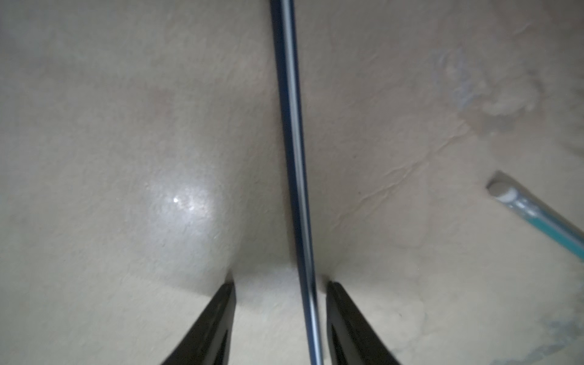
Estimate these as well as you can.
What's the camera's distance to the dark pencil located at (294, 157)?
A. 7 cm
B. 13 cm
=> A.
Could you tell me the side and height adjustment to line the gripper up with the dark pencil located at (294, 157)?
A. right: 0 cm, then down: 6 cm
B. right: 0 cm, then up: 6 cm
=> B.
